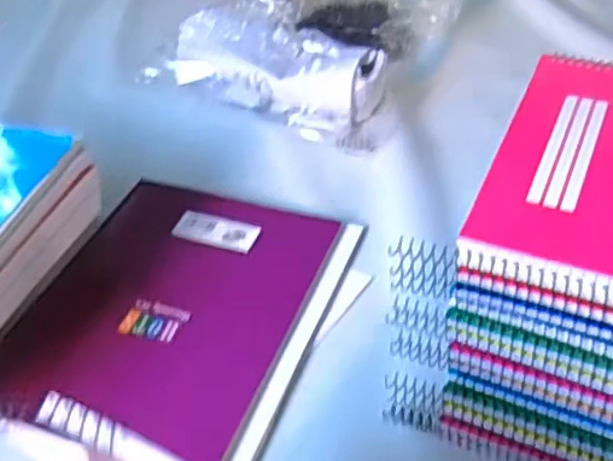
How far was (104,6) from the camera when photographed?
929mm

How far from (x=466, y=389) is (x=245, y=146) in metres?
0.36

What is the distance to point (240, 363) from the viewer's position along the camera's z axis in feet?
1.62

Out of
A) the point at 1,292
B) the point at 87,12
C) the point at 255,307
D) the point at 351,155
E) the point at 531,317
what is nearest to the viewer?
the point at 531,317

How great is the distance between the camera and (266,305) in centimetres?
53.1

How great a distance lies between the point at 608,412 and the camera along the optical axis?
36.8 cm

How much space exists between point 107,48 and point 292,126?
0.30 m

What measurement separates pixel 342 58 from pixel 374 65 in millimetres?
33

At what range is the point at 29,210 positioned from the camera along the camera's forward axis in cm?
47.3

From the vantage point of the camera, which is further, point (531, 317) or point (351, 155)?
point (351, 155)

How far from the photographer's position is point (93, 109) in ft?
2.44

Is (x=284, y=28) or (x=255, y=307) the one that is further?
(x=284, y=28)

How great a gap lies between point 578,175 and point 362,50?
32.8 centimetres

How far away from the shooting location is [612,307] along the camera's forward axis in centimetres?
33.2

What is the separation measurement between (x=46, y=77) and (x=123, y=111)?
0.13 meters

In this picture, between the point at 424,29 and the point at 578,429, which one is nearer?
the point at 578,429

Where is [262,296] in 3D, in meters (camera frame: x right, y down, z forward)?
(-0.034, 0.051, 0.538)

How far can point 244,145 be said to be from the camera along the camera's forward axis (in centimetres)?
68.2

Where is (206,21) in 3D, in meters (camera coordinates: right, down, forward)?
(-0.103, -0.218, 0.723)

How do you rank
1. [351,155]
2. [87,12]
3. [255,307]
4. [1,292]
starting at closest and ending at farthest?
1. [1,292]
2. [255,307]
3. [351,155]
4. [87,12]

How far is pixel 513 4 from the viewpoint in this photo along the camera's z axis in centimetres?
86.7

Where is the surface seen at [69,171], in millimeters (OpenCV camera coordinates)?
(-171, -42, 509)

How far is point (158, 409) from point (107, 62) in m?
0.49
